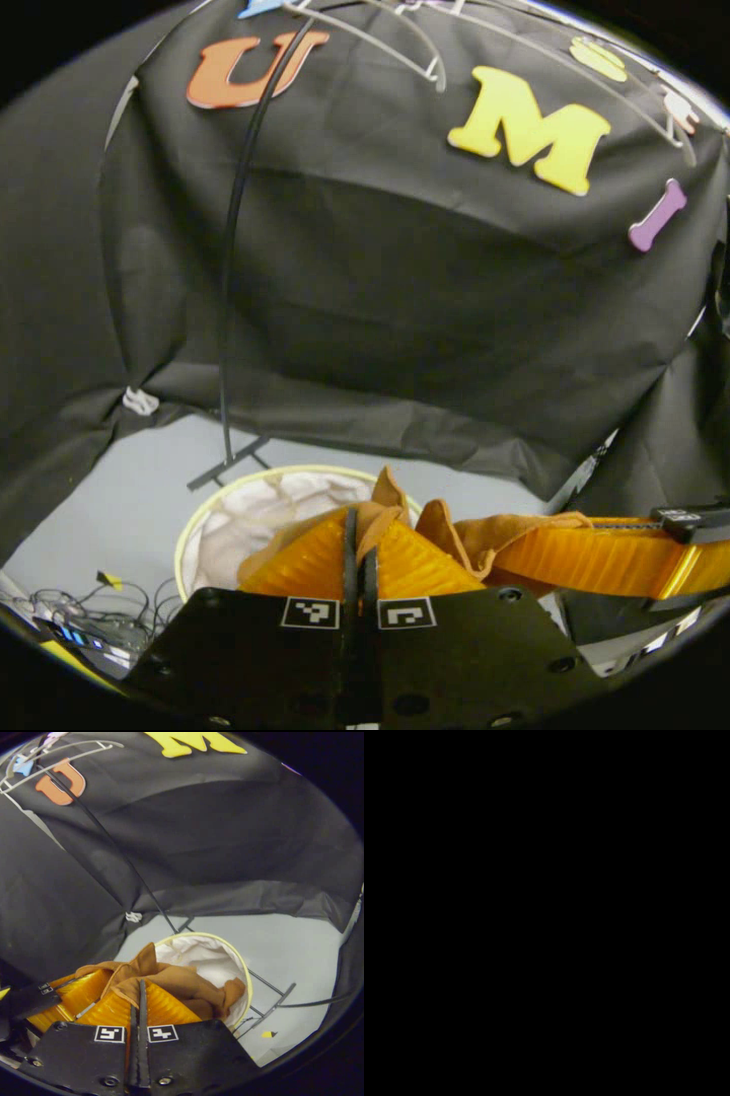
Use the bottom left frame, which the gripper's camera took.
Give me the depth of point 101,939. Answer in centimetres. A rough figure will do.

Point 101,939 lies at roughly 107 centimetres from the camera.

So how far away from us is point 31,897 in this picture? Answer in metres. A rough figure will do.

The range from the camera to point 31,897 is 0.65 metres.

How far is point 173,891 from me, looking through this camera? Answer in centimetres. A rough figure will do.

The camera sees point 173,891 at a depth of 105 centimetres.

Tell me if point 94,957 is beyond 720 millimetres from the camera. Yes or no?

yes

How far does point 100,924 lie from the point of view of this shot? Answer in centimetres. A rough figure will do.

Point 100,924 is at a depth of 102 centimetres.

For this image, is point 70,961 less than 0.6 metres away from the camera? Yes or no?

no

